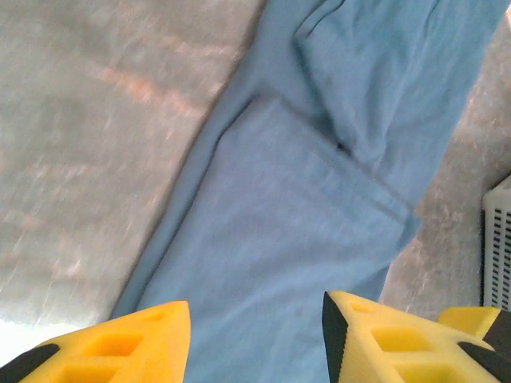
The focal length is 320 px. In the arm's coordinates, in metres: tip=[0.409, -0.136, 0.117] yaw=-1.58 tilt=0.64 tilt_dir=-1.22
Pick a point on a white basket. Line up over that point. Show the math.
White basket: pixel (497, 199)
Spot straight below the gripper: (151, 218)
Error right in the image ~ 0.411 m
Error up in the image ~ -0.049 m, ignoring height (the point only appears above the landing spot because of the viewpoint)
Image right, in the arm's axes = (cos(yaw), sin(yaw)) = (cos(-1.58), sin(-1.58)) = (-0.009, -1.000)
Image up, in the arm's axes = (-sin(yaw), cos(yaw)) = (1.000, -0.009)
Move = error right * image right + error up * image up = 0.411 * (-0.009, -1.000) + (-0.049) * (1.000, -0.009) = (-0.053, -0.411) m
Target = tip + move = (0.409, -0.136) + (-0.053, -0.411) = (0.356, -0.547) m
Distance to move = sqrt((-0.053)**2 + (-0.411)**2) = 0.414 m
Lined up before the move (within 0.02 m)? 0.414 >= 0.02, so no
